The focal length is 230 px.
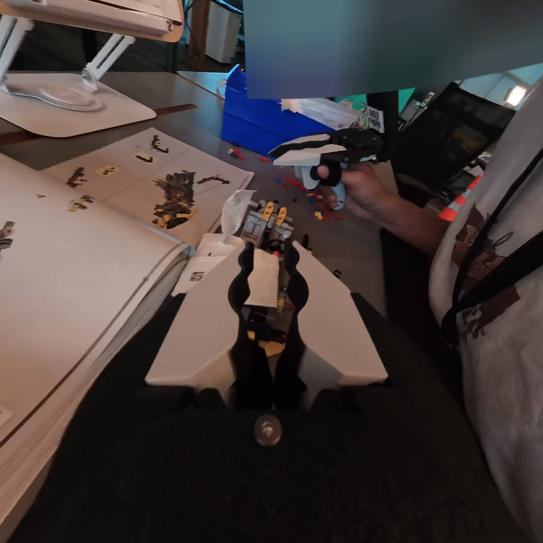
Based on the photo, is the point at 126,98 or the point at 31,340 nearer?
the point at 31,340

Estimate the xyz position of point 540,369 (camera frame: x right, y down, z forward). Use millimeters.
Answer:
(208, 76, 176)

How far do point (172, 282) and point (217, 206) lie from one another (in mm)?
154

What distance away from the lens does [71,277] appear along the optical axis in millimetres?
165

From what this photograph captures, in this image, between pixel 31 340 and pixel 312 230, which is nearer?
pixel 31 340

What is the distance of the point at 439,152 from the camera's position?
3.564 ft

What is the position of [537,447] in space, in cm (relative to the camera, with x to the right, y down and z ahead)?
(19.4, 12.8, 16.6)

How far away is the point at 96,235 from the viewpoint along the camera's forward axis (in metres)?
0.18

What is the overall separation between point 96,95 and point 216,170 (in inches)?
10.11

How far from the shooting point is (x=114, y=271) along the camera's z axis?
0.17 meters

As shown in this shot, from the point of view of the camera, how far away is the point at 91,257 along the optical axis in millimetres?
172

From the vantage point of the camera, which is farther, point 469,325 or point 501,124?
point 501,124

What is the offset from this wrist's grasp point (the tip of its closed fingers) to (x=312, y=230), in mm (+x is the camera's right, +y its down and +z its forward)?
(68, -53, 224)

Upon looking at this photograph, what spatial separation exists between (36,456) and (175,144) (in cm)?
41.7

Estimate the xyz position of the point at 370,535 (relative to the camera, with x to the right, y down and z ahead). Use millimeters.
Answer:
(16, 43, 37)

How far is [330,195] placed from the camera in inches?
15.06

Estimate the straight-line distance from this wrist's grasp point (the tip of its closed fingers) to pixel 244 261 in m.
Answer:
0.04

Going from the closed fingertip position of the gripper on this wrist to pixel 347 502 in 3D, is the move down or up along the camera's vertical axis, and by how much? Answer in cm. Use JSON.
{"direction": "down", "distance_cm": 5.5}

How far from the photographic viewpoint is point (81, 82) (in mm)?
405

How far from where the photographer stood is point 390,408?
57 mm

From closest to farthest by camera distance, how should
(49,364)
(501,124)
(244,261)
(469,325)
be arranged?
(244,261), (49,364), (469,325), (501,124)

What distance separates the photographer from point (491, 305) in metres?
0.23

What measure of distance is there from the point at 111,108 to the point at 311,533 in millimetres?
555

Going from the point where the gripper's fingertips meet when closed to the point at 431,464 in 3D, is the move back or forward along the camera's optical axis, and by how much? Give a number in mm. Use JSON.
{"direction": "back", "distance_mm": 108}

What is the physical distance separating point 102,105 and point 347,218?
477mm

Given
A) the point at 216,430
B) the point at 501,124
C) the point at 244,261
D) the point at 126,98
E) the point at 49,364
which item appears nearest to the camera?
the point at 216,430

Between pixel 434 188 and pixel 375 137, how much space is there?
95.5cm
